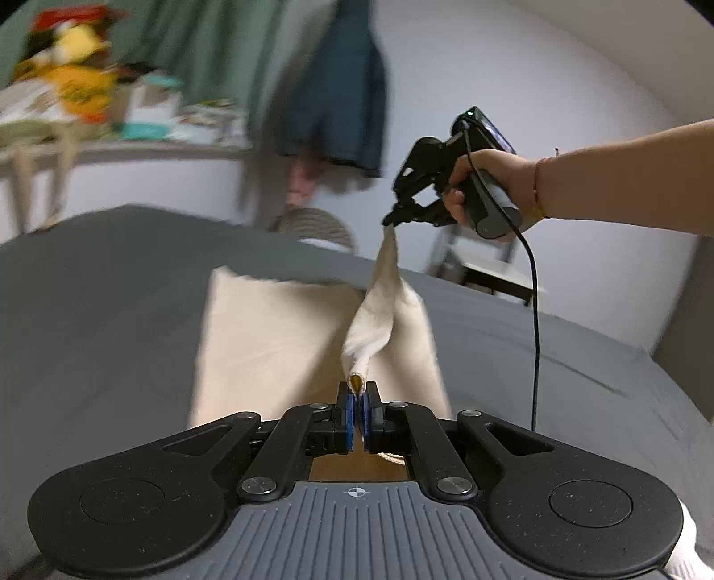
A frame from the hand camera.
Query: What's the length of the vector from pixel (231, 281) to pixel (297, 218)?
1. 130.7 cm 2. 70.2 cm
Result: 1
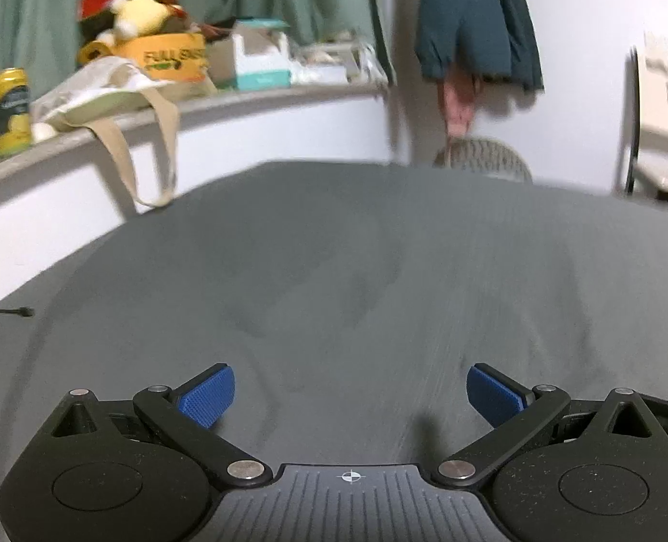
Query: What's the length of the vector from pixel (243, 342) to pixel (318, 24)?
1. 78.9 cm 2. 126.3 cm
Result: 2
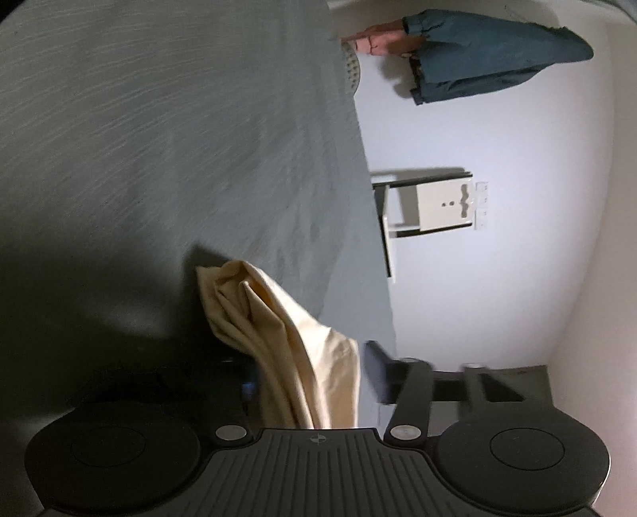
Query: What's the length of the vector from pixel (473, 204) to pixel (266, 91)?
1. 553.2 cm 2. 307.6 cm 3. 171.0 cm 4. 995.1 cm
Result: 3
